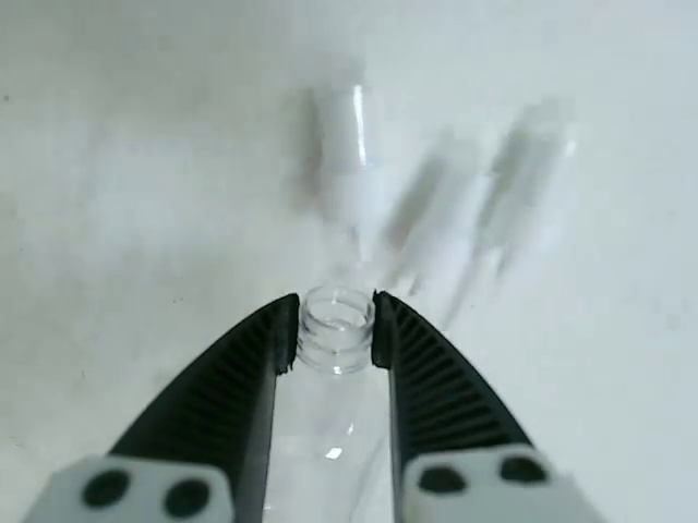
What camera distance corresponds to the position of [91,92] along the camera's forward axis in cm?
15.4

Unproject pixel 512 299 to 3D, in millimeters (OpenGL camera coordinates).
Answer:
(61, -15, -195)

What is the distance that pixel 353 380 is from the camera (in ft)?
0.65

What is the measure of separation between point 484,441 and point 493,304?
0.372ft

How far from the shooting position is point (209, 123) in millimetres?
161

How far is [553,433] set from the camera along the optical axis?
0.22 meters

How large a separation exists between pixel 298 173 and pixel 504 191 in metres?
0.07

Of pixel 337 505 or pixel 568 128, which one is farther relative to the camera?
pixel 337 505

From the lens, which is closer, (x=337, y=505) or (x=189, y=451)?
(x=189, y=451)

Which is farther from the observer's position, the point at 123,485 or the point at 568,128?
the point at 568,128

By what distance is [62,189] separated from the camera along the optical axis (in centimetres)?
16.2

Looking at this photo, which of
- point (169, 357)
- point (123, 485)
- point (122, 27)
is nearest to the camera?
point (123, 485)

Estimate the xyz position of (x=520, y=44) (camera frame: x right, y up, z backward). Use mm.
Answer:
(55, 73, -164)

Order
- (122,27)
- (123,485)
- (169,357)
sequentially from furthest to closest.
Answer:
(169,357), (122,27), (123,485)

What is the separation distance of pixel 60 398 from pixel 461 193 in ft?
0.55

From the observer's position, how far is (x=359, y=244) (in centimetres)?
18.0

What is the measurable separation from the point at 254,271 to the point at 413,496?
118 mm

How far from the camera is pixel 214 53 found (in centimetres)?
15.5

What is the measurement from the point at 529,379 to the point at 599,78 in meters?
0.12

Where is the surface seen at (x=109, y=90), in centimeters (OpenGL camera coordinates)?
(-7.7, 5.4, -15.4)

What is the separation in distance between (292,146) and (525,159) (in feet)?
0.27

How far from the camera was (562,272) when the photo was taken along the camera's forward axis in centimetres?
19.5

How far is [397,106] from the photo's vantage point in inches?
6.55
